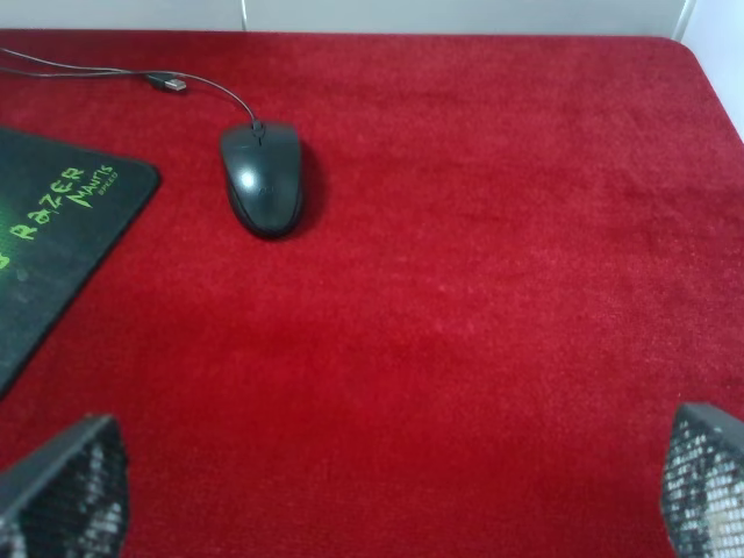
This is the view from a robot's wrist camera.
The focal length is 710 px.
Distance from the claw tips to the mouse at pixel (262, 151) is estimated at 392 millimetres.
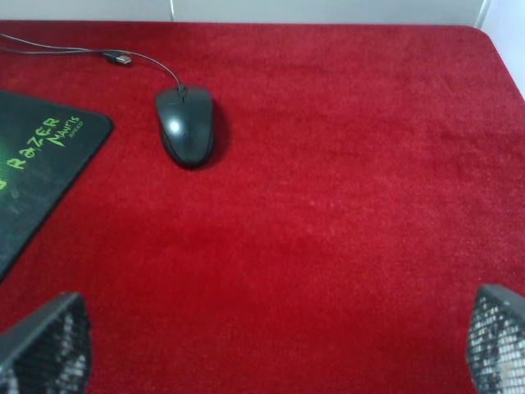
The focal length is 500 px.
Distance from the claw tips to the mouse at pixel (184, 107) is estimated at 392 millimetres.
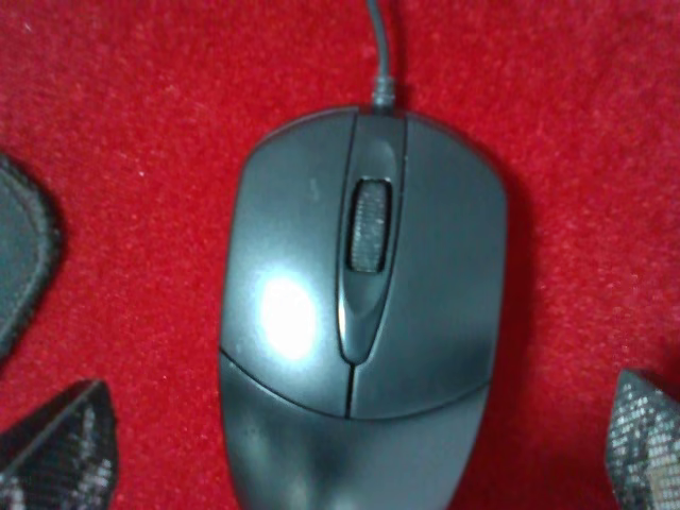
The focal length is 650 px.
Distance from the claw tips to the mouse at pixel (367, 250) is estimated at 32 millimetres.
